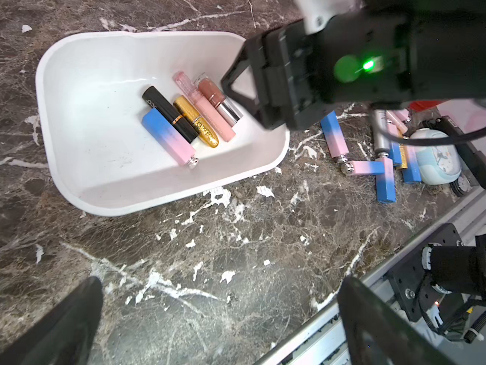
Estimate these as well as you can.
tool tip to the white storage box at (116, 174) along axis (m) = 0.169
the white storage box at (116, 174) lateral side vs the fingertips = left
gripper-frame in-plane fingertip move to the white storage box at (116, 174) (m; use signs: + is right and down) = -0.114, 0.059
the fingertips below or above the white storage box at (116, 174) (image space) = below
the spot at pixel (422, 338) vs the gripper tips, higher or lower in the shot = lower
